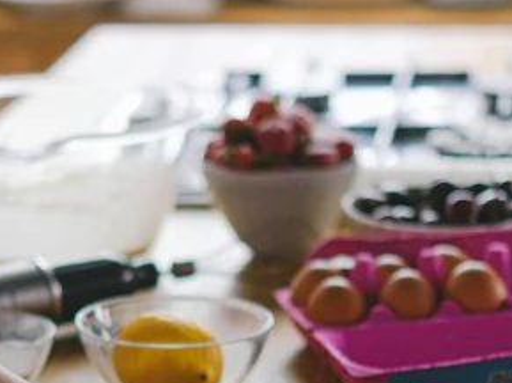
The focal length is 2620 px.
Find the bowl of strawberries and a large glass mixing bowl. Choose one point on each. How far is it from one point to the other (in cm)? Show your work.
Bowl of strawberries: pixel (279, 178), depth ≈ 207.1 cm
Large glass mixing bowl: pixel (38, 165), depth ≈ 206.2 cm
Offset across the image ≈ 19.0 cm
Depth offset = 207.1 - 206.2 = 0.9 cm
Total distance = √(offset across the image² + depth offset²) = √(19.0² + 0.9²) = 19.0 cm
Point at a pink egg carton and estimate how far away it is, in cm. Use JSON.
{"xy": [454, 334], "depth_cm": 179.8}
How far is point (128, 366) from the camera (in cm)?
174.7
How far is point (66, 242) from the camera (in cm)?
208.4
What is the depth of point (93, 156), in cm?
206.9
